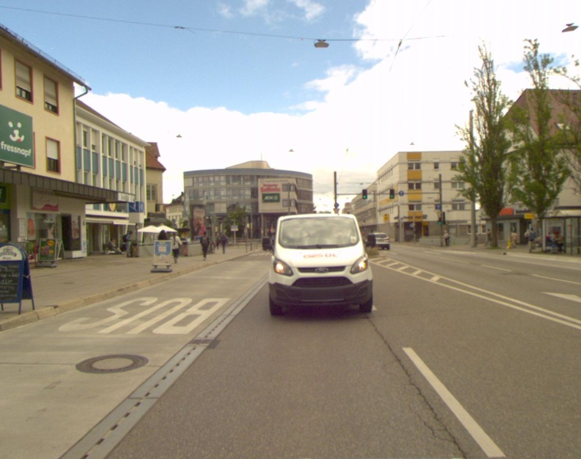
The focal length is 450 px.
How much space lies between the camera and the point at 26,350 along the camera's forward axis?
6621mm

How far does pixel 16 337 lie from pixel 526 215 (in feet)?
133

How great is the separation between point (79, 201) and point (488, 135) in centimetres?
3097

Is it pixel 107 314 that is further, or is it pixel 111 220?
pixel 111 220

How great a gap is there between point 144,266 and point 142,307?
10973 millimetres

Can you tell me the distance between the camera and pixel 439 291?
11.5 metres

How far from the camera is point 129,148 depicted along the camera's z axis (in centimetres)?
3846

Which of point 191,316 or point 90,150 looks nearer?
point 191,316

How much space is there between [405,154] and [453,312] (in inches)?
2683

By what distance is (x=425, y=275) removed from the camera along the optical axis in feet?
50.3

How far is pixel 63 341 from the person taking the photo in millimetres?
7225

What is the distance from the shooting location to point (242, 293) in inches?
499

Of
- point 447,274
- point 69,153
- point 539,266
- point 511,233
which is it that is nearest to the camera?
point 447,274

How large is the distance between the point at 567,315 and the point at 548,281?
5.73 meters

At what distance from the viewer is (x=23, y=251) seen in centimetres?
1849

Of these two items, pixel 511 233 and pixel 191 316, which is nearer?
pixel 191 316

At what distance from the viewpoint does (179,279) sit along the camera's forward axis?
16.5m

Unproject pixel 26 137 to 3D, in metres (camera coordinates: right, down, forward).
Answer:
(-10.04, -3.50, 17.57)

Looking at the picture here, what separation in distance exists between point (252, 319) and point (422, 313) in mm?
3401

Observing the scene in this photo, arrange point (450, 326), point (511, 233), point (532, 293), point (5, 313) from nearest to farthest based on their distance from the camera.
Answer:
point (450, 326)
point (5, 313)
point (532, 293)
point (511, 233)

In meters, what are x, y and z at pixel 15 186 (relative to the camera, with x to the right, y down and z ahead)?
(-9.93, -1.55, 16.64)

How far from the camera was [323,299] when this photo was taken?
7614mm

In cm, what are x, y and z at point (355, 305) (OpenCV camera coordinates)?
(126, 144, 841)
